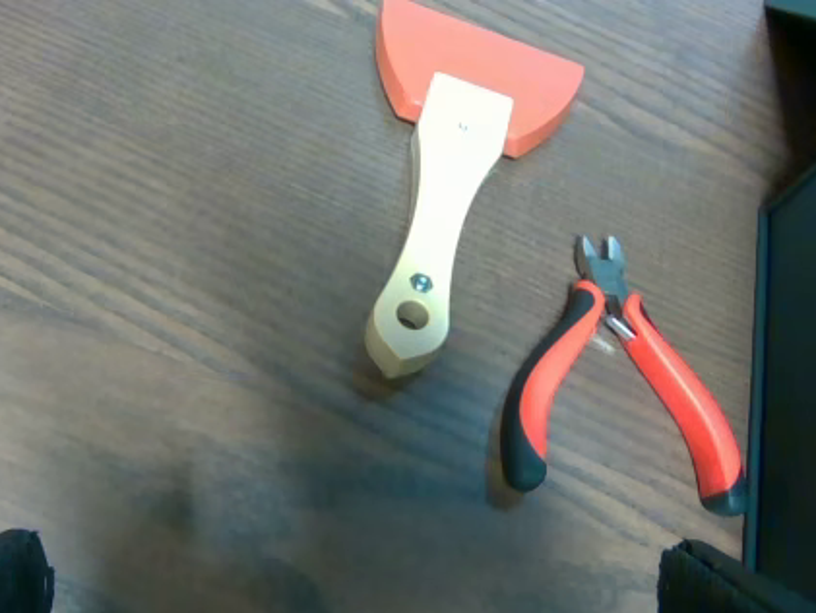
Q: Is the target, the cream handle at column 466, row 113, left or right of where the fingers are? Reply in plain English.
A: Easy: right.
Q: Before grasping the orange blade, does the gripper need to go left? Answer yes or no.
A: No.
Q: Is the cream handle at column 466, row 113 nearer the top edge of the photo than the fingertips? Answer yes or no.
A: Yes.
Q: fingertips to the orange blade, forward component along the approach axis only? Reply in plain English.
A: Looks like 224 millimeters.
